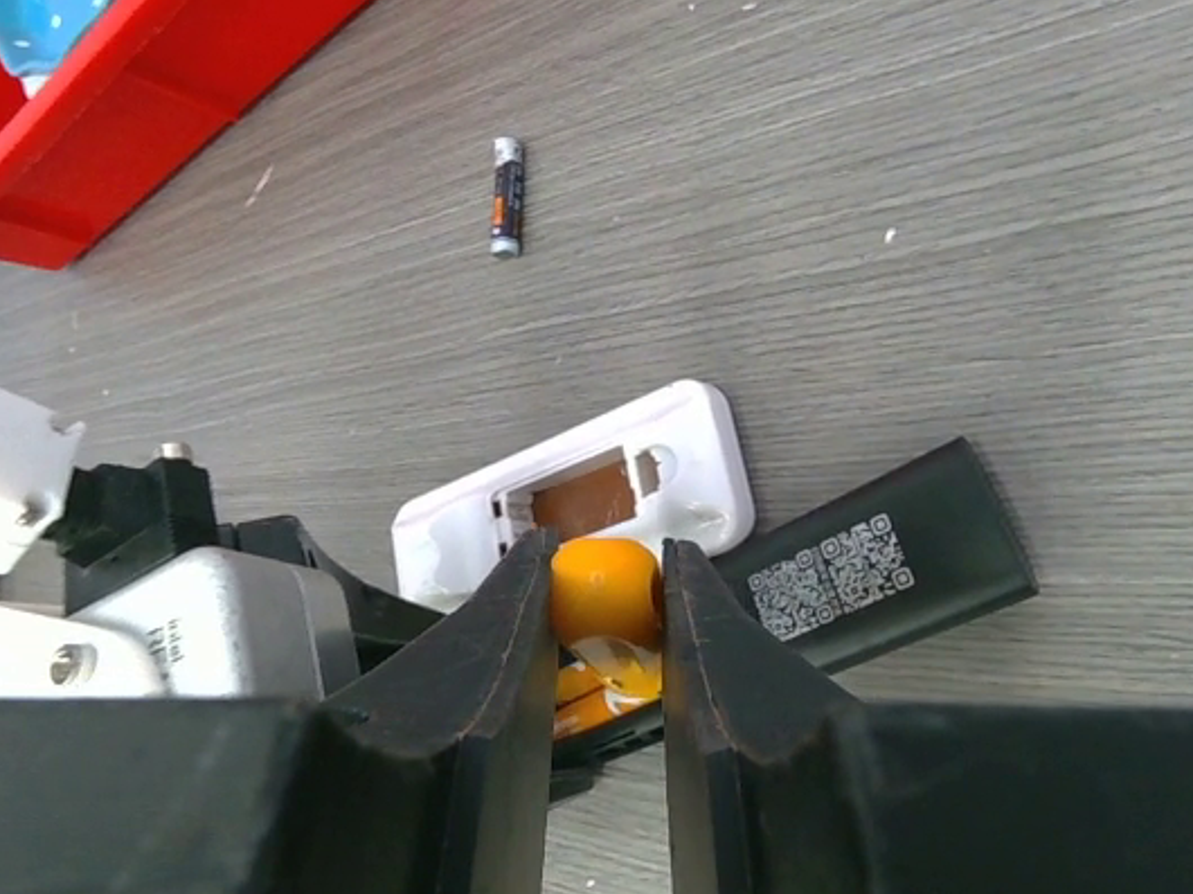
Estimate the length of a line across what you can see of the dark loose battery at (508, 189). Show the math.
Physical size: about 4.3 cm
Edge pixels: (506, 258), (510, 138)
Size in pixels = sqrt((510 - 506)^2 + (258 - 138)^2) = 120 px
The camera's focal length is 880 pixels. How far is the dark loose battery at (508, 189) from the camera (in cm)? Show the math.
Depth = focal length * physical size / size in pixels = 880 * 4.3 / 120 = 31.5 cm
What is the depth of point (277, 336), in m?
0.387
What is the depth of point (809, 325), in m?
0.242
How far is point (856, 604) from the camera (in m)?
0.210
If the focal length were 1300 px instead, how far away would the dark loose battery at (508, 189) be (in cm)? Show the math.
Depth = focal length * physical size / size in pixels = 1300 * 4.3 / 120 = 46.6 cm
